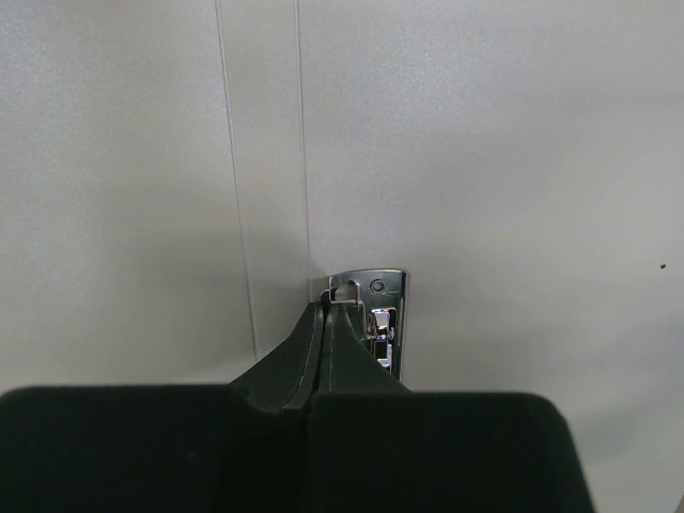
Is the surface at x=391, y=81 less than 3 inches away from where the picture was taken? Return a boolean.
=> False
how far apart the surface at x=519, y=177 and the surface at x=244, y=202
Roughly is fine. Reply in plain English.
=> Around 4 inches.
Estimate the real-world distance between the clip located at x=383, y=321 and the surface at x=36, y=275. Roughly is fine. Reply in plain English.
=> It's about 4 inches.
